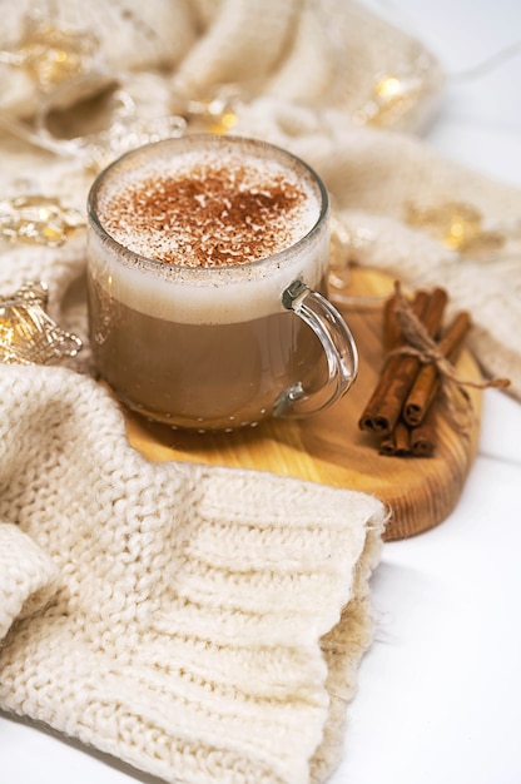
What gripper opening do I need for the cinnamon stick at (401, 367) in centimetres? 1.2 cm
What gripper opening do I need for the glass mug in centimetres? 9.1 cm
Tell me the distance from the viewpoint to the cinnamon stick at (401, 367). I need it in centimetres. 62.1 cm
